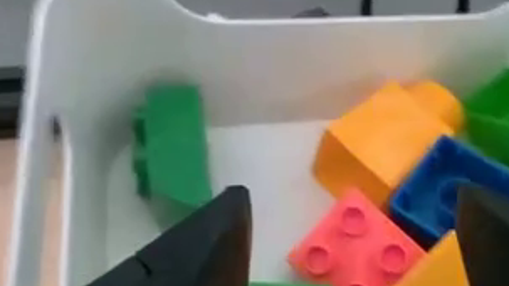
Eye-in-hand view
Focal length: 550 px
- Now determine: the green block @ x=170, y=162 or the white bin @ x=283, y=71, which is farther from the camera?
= white bin
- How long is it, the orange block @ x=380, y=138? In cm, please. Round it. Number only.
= 6
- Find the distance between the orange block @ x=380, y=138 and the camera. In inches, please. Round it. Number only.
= 7
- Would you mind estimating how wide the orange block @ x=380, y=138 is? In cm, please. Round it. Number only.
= 3
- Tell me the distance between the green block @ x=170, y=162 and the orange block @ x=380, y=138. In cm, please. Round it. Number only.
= 7
